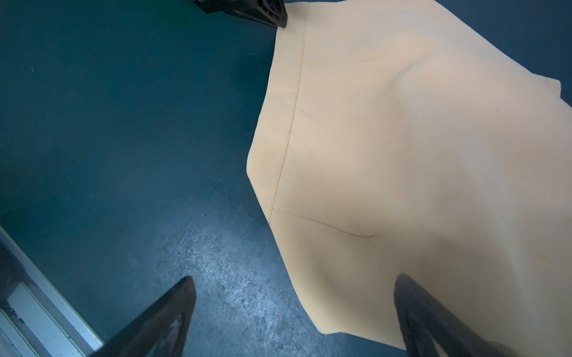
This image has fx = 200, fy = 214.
**Range to the surface at (x=457, y=15)? No need to be exact. Use a full sentence.**
Along the camera's viewing axis, the surface at (x=457, y=15) is 25 centimetres out.

**Compute the depth of the surface at (x=392, y=109) in camera coordinates. No need to be exact. Tell me briefly.**
The camera depth at the surface at (x=392, y=109) is 22 centimetres.

**Check: the surface at (x=192, y=83) nearer than 10 centimetres to camera? (yes/no)**
No.

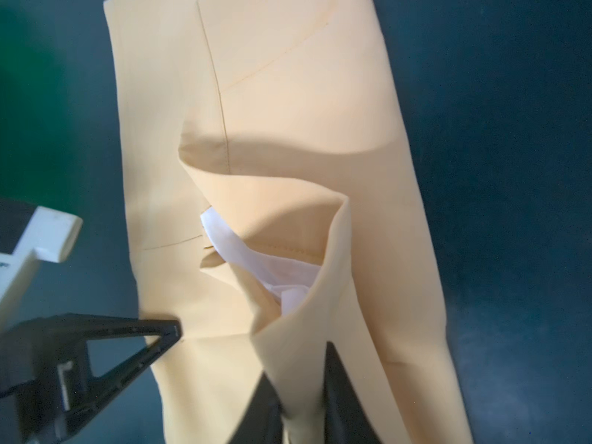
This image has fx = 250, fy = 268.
**Range to the surface at (x=69, y=236)? No need to be exact. Use a full sentence.**
Along the camera's viewing axis, the surface at (x=69, y=236) is 17 centimetres out.

**Compute the depth of the surface at (x=113, y=28) in camera coordinates. No need to be exact. Tell me briefly.**
The camera depth at the surface at (x=113, y=28) is 26 centimetres.

**Check: the surface at (x=88, y=335) nearer than 12 centimetres to camera? (yes/no)**
No.

